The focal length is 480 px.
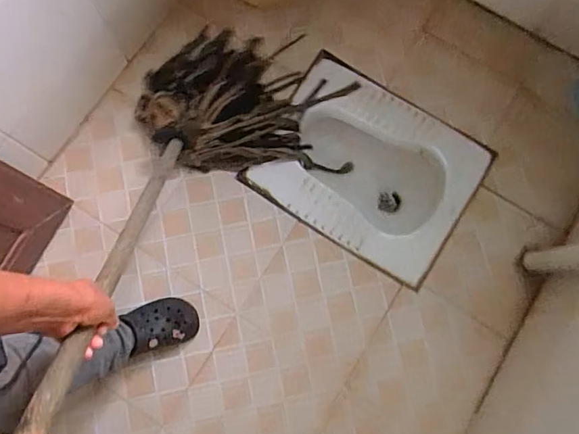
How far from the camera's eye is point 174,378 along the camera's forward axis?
42.65 inches

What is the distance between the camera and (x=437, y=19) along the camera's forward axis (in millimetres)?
1229

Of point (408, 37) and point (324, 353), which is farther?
point (408, 37)

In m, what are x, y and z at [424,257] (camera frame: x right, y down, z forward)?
(0.322, 0.098, 1.135)

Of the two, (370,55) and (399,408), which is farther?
(370,55)

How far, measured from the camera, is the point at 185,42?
4.018 feet

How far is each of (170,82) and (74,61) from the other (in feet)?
0.706

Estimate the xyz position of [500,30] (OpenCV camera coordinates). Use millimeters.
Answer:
(536, -475, 1205)

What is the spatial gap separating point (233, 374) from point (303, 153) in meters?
0.556

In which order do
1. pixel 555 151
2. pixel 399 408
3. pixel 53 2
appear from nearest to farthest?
1. pixel 53 2
2. pixel 399 408
3. pixel 555 151

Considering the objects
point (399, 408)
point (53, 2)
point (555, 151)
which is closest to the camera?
point (53, 2)

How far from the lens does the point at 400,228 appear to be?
1.286m

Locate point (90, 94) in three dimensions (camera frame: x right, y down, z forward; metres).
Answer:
(-0.495, -0.303, 1.180)

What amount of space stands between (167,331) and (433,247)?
645 mm

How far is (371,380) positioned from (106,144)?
2.763 feet

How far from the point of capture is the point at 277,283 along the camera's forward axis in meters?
1.124

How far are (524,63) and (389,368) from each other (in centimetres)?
82.6

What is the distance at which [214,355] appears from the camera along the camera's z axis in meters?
1.093

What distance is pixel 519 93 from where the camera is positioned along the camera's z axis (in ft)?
3.909

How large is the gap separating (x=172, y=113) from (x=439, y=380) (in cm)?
85.8

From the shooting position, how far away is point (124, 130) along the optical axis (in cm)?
118.0

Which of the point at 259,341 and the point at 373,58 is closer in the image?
the point at 259,341

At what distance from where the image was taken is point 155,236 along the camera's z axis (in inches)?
44.59
